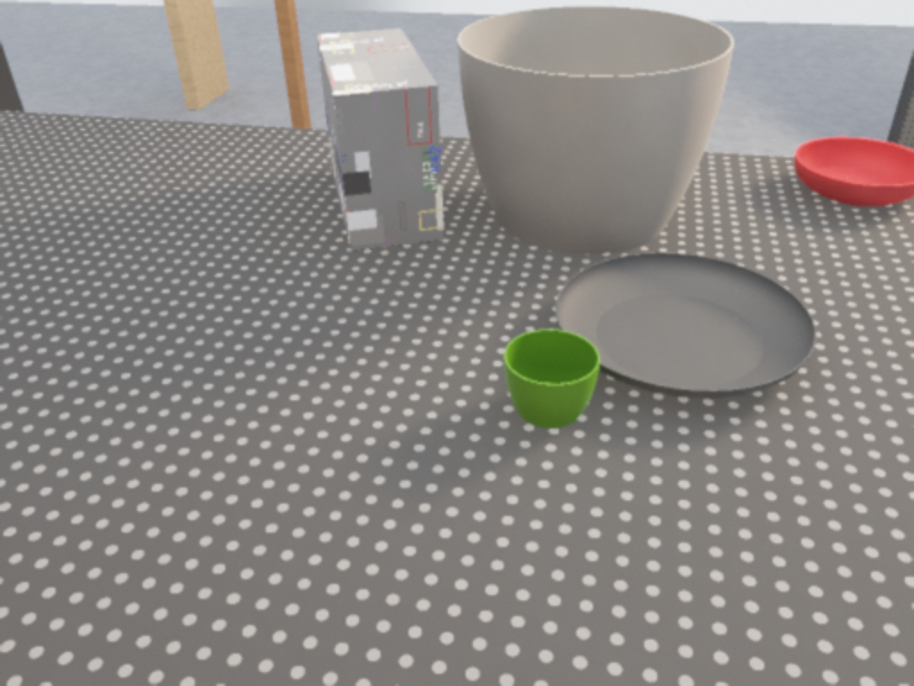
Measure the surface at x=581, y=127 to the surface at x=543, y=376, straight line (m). Roughly 0.184 metres.
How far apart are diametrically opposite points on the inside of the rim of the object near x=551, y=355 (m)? Roughly 0.054 metres.
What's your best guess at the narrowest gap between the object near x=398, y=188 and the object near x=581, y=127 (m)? Roughly 0.023 metres.
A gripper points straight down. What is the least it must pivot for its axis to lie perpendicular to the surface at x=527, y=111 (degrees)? Roughly 85°.
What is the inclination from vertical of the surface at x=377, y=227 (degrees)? Roughly 0°.
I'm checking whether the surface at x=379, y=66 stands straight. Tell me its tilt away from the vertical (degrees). Roughly 90°.
